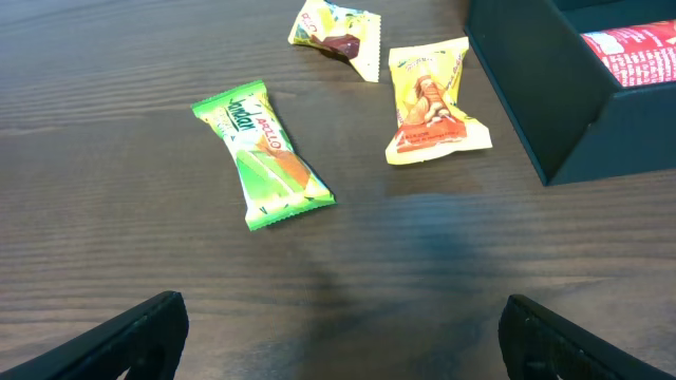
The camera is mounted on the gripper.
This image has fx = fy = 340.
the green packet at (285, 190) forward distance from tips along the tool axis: 4.7 inches.
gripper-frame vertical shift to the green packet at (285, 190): 0.8 inches down.
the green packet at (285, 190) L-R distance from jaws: 1.3 inches to the left.
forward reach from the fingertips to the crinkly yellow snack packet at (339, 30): 9.8 inches.
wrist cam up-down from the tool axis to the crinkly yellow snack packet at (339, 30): 2.6 inches up.
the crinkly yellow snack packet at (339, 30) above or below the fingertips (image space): Above.
